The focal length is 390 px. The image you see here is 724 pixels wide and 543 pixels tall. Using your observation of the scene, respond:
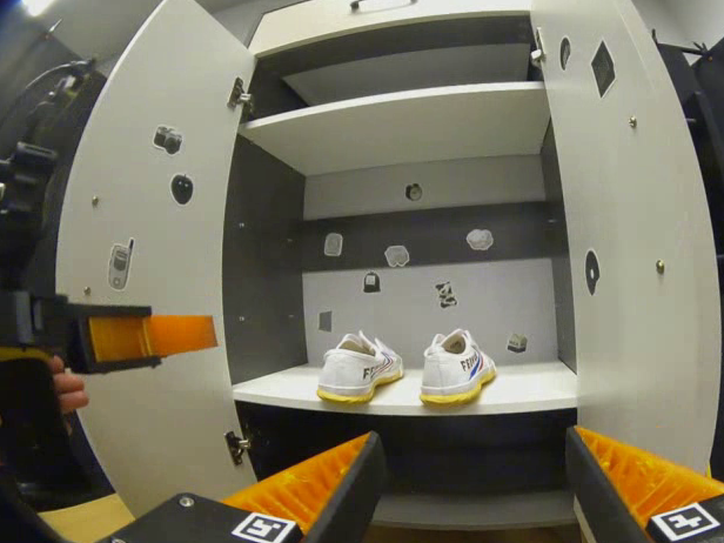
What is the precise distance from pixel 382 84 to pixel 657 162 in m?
0.67

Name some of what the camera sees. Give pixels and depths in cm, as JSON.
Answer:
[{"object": "open shoe cabinet", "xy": [409, 126], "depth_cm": 57.2}]

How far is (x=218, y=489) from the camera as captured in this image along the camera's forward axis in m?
0.44

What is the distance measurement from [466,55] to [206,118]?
46.4 cm

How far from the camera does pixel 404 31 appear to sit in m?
0.50

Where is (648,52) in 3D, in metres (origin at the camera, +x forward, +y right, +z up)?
(0.131, 0.150, 0.145)

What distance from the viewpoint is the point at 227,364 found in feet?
1.77

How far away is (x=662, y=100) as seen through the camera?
129mm

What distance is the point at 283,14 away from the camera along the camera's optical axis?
1.848 ft

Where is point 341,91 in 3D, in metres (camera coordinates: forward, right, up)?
(0.724, -0.068, 0.429)

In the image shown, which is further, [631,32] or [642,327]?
[642,327]

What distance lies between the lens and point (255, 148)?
63.5cm

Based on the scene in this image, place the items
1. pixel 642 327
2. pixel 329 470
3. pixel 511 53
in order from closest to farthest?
pixel 329 470
pixel 642 327
pixel 511 53

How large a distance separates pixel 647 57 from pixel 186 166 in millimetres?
514

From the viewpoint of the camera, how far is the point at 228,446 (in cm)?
49.8

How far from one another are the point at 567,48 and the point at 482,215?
450mm

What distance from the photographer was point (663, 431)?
145mm

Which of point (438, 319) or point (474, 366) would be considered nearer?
point (474, 366)
